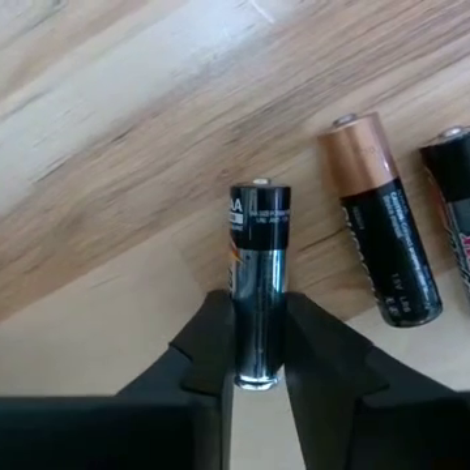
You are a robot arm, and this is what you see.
**Question:** What distance separates the copper-topped battery at pixel (360, 169) from the camera, in centimetres? Number only.
**Answer:** 9.1

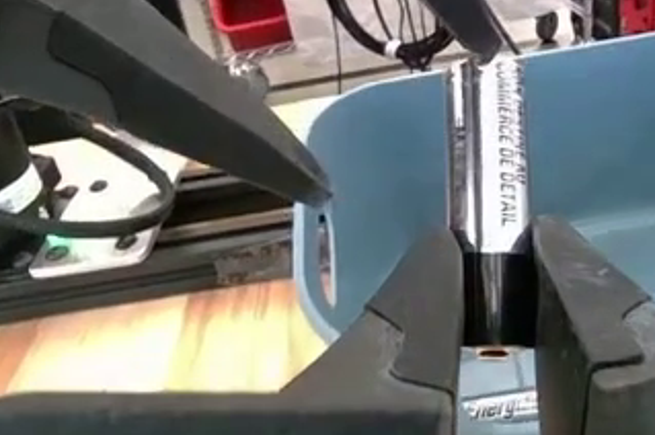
**Question:** What distance separates the slim silver battery at pixel (487, 107) from the camera, in centimetres? Number only.
**Answer:** 11.4

